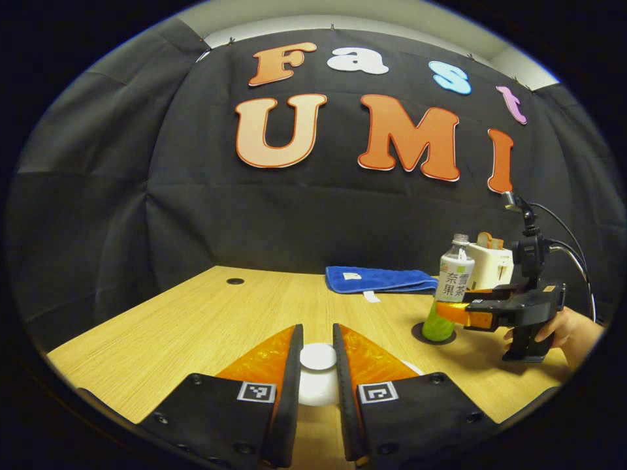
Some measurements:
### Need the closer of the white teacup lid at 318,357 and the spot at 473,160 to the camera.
The white teacup lid at 318,357.

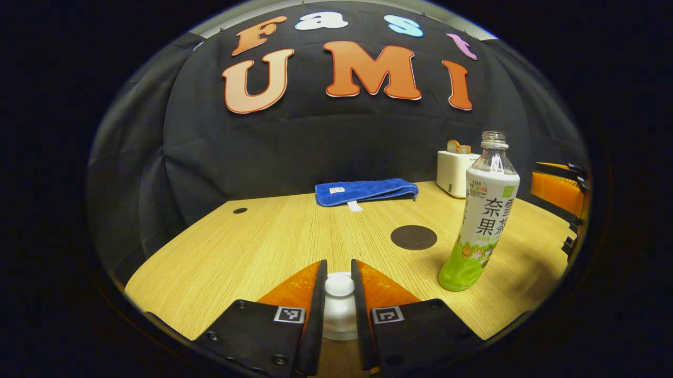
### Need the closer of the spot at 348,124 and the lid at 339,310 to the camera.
The lid at 339,310.

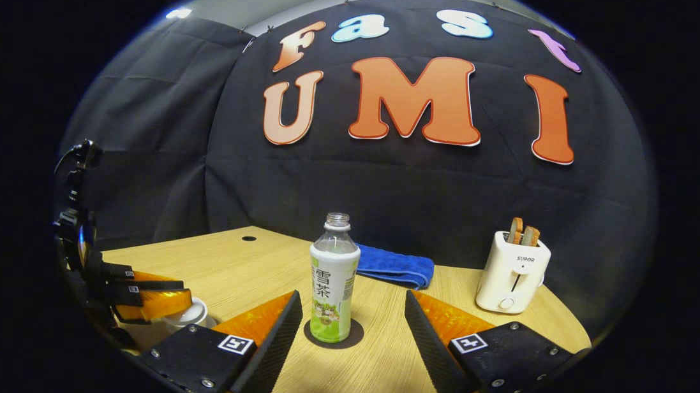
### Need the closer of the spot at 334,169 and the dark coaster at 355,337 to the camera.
The dark coaster at 355,337.

